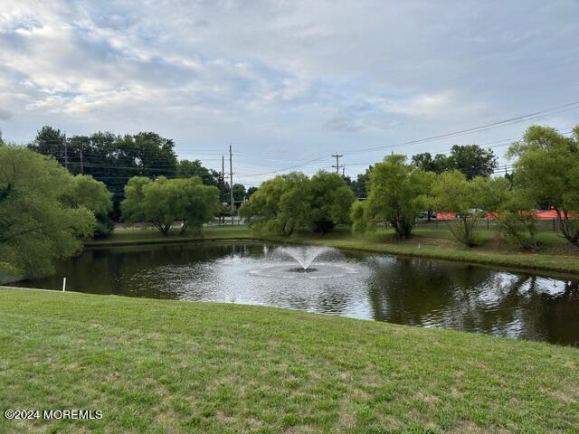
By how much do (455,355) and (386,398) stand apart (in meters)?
2.86

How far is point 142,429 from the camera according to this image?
184 inches

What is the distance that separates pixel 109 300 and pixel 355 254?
27.6 metres

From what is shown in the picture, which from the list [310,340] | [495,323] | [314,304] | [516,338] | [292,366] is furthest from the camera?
[314,304]

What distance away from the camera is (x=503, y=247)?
3312 centimetres

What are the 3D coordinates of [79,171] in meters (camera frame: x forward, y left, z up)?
(77.44, 39.06, 8.48)

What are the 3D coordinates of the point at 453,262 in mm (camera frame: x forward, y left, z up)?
(31594, -12440, -3461)

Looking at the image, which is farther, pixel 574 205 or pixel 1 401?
pixel 574 205

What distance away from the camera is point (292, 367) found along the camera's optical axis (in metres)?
6.54

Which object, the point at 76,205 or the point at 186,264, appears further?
the point at 76,205

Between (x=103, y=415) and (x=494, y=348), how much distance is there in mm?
7429

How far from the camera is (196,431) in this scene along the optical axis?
4.62 m

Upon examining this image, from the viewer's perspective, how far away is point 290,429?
470 cm

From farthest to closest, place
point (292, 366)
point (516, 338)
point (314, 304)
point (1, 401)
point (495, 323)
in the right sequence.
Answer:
1. point (314, 304)
2. point (495, 323)
3. point (516, 338)
4. point (292, 366)
5. point (1, 401)

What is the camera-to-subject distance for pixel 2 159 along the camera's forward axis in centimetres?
2680

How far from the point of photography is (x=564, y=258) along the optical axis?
89.6ft

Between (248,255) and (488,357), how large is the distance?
110ft

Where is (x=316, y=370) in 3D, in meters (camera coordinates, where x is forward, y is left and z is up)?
(6.49, -0.42, -2.39)

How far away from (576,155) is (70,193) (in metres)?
47.5

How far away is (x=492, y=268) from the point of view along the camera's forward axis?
1113 inches

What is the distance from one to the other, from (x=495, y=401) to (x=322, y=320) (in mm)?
6177

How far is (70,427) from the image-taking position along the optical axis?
185 inches

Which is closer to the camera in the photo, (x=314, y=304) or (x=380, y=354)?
(x=380, y=354)
